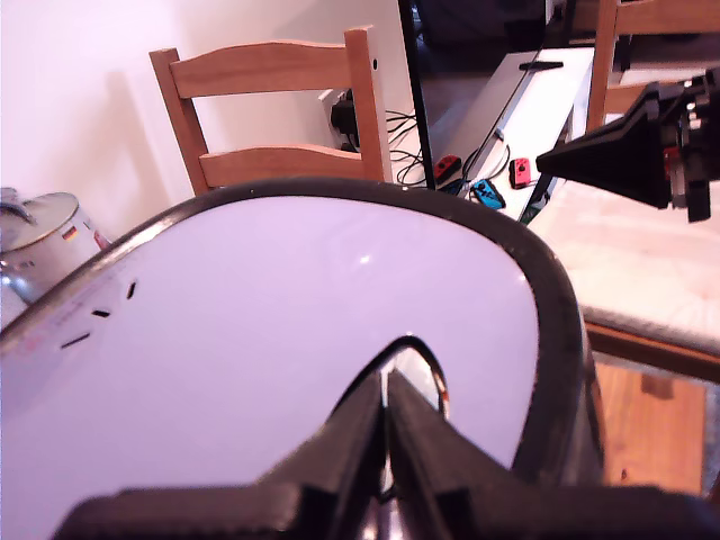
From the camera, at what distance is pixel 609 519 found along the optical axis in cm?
5.2

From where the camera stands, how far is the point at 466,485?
78mm

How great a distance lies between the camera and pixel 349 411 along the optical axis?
0.107 m

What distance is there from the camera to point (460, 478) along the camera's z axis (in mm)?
80

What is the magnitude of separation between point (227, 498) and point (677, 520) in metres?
0.047

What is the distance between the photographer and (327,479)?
0.265 feet

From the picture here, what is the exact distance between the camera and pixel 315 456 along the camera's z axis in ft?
0.292

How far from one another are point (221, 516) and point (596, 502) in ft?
0.131

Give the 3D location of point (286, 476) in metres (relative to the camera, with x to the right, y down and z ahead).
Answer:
(-0.013, 0.034, 0.082)

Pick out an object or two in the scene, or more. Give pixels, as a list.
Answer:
- metal button (431, 371)

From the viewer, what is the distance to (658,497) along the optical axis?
0.180ft

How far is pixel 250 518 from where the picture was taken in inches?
2.14

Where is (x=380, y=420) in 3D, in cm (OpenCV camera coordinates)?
(0.4, 3.3, 11.1)
